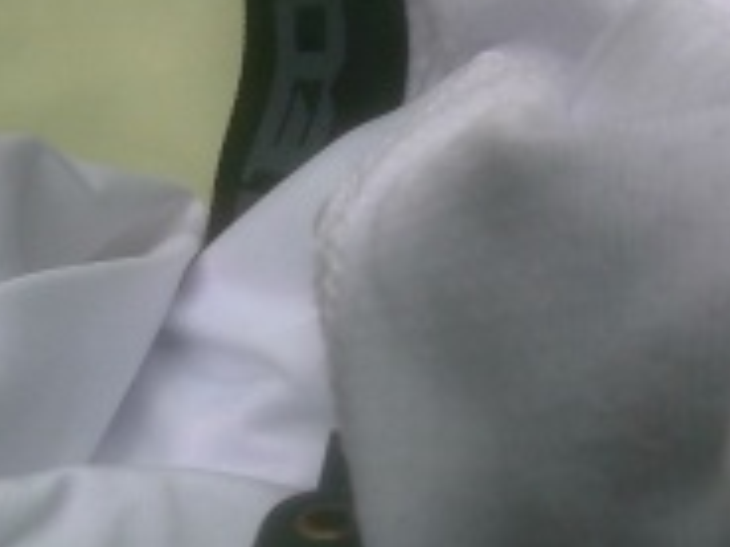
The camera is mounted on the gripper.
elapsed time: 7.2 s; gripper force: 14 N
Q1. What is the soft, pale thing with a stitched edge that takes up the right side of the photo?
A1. It is a piece of white or light grey cloth.

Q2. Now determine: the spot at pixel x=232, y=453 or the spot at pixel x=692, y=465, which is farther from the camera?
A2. spot at pixel x=232, y=453

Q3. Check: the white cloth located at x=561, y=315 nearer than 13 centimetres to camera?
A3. yes

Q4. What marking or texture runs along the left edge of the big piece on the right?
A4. A raised, stitched seam

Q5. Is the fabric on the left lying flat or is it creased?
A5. It is creased and folded over.

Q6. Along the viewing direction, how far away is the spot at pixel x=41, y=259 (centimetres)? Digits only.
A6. 12.7

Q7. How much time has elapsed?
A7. The elapsed time is 7.2 s.

